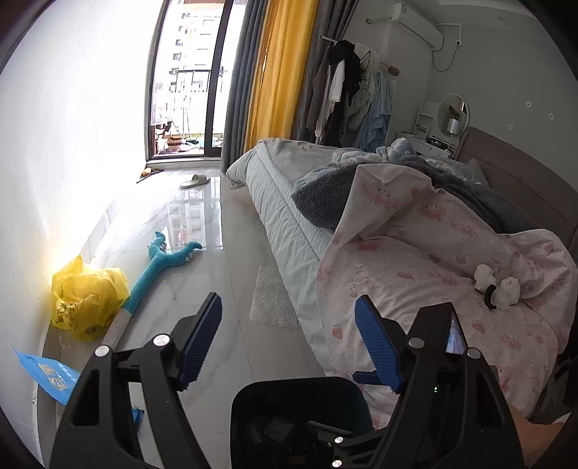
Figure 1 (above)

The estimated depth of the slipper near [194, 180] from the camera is 5.1 feet.
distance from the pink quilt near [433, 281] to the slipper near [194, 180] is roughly 5.5 feet
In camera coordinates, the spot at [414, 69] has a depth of 5.6 feet.
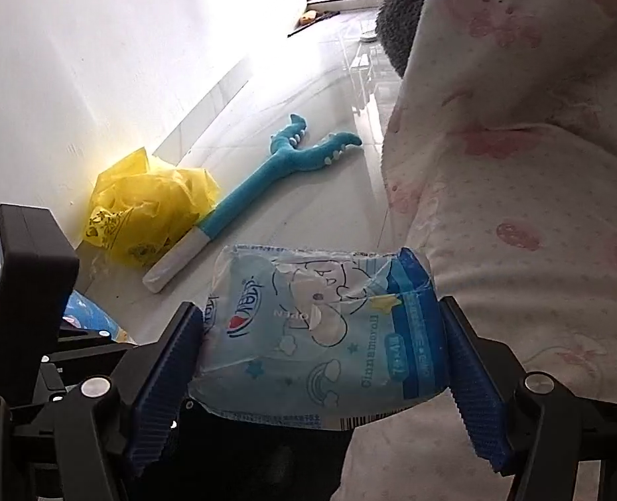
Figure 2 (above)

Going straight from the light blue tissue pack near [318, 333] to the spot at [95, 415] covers 0.2 feet.
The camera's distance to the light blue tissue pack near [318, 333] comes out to 0.3 feet.
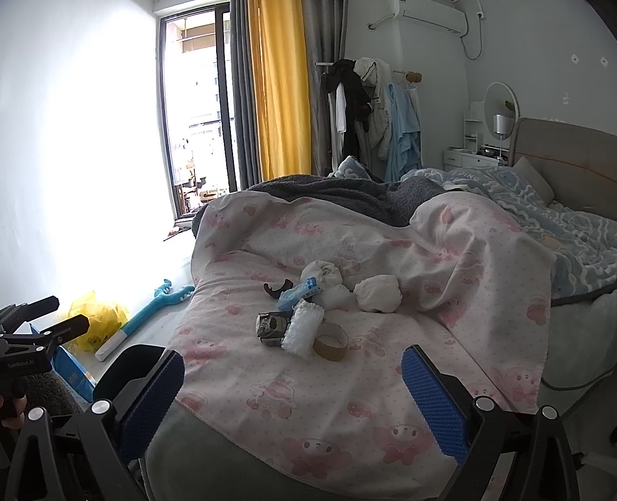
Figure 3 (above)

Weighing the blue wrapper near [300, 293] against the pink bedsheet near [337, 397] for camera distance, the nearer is the pink bedsheet.
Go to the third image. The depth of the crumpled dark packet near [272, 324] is 1.1 feet.
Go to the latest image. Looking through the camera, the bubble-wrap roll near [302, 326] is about 1.0 feet away.
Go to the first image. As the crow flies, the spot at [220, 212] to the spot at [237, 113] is 2.9 feet.
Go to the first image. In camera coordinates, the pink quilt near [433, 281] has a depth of 1.0 feet.
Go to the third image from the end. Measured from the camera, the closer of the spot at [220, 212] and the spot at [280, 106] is the spot at [220, 212].
